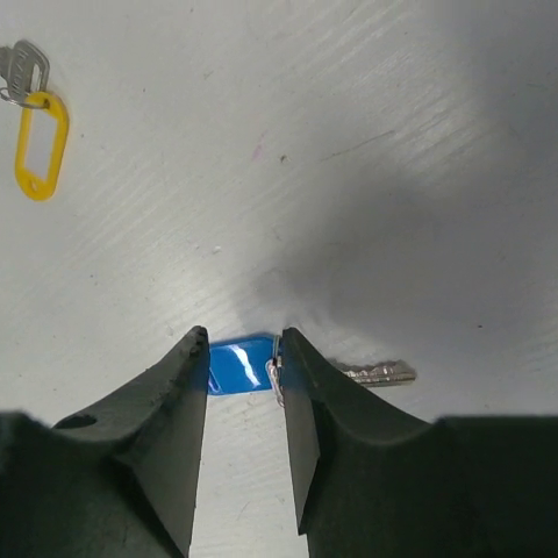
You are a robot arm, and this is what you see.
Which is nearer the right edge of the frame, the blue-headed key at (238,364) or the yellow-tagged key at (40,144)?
The blue-headed key.

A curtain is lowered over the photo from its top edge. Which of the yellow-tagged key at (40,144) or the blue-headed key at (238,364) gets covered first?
The yellow-tagged key.

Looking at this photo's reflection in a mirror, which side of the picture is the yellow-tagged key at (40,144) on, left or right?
Right.

